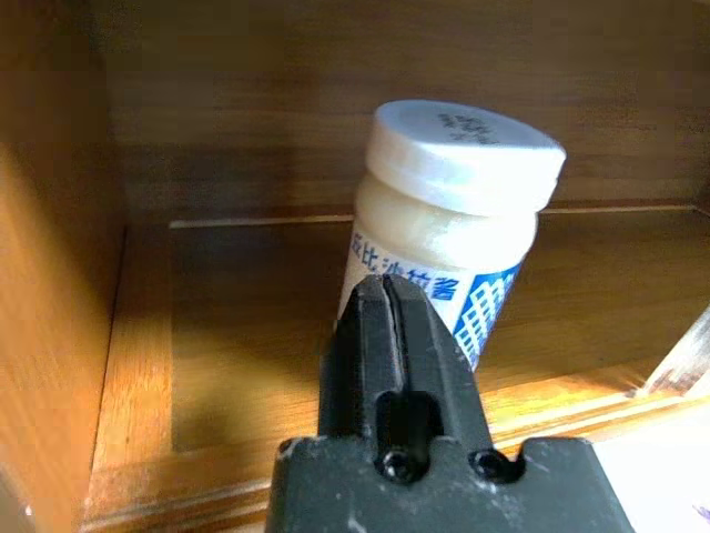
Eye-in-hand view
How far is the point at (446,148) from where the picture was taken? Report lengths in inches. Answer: 4.5in
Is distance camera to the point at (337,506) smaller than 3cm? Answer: no
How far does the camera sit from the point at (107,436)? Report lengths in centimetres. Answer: 15.0cm
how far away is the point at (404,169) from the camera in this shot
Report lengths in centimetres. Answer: 12.1cm
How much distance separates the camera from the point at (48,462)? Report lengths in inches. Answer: 4.3in
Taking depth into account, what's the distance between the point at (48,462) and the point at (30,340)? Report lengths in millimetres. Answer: 33mm
